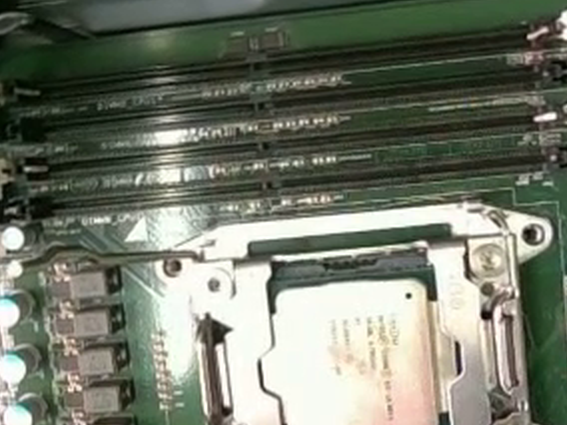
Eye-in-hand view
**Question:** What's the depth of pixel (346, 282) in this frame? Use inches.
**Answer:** 7.9 in

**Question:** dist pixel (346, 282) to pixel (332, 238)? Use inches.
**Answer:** 0.5 in

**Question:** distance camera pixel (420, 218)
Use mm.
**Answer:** 202 mm

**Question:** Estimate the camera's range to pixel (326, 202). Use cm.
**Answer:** 20.5 cm

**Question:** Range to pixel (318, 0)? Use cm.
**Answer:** 19.6 cm

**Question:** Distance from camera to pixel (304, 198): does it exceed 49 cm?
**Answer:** No

